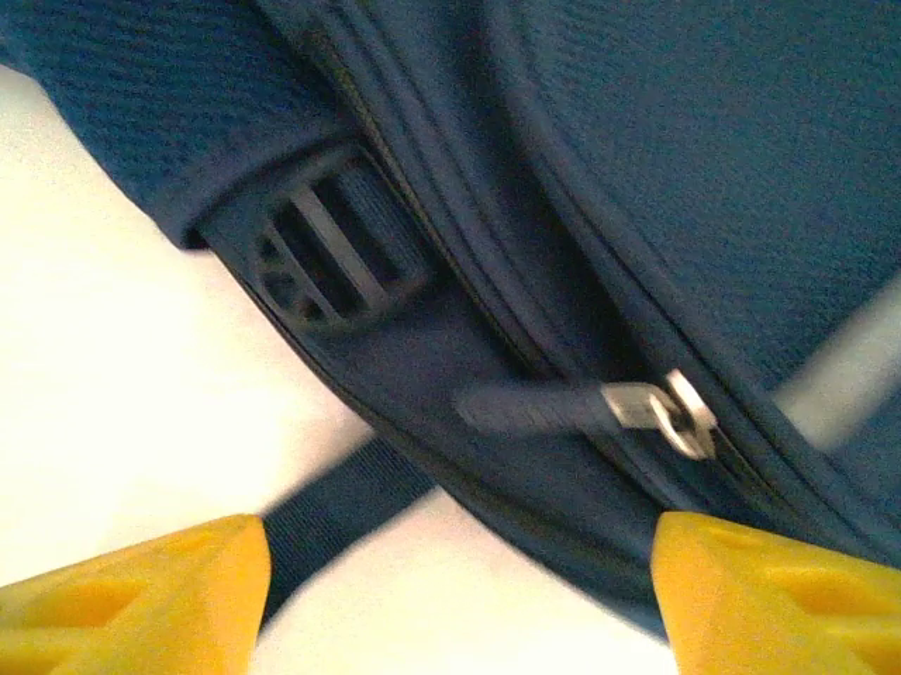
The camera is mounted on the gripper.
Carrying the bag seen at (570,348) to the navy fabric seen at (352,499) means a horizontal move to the left in the frame.
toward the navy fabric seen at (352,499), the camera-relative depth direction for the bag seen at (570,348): farther
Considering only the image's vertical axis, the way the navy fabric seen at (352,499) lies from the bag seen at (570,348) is down.
